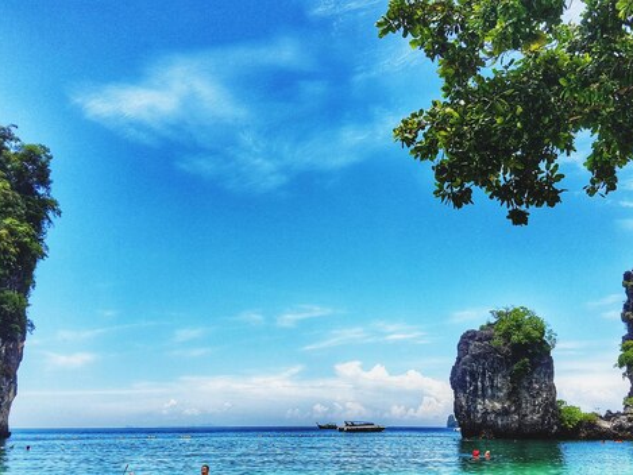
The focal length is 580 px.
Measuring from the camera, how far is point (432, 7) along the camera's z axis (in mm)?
7031

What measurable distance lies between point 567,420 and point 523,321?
11.9m

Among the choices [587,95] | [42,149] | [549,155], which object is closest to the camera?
[587,95]

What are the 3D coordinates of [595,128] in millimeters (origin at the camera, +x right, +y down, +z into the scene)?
(3400, -1321, 6969)

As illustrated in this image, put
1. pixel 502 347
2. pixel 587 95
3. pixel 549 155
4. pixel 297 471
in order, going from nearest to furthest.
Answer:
pixel 587 95 < pixel 549 155 < pixel 297 471 < pixel 502 347

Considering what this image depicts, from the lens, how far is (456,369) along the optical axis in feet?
233

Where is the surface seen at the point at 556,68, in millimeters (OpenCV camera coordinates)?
(2767, -1949, 6607)

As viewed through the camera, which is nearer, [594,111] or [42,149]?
[594,111]

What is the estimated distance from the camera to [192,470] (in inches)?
1404

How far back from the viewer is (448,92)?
23.8 ft

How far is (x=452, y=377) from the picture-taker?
72.1 meters

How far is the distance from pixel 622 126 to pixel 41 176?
56787mm

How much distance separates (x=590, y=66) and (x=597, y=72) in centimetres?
9

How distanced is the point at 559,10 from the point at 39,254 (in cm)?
5356

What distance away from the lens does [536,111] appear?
662 centimetres

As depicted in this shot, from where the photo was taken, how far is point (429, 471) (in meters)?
31.6

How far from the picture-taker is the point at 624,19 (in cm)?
632

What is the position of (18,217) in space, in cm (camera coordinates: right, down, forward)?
(-2563, -168, 5065)

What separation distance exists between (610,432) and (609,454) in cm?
2219

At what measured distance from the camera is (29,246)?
50027 millimetres

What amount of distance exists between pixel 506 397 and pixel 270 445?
96.4ft

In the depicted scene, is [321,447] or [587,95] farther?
[321,447]

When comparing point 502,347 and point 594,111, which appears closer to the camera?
point 594,111
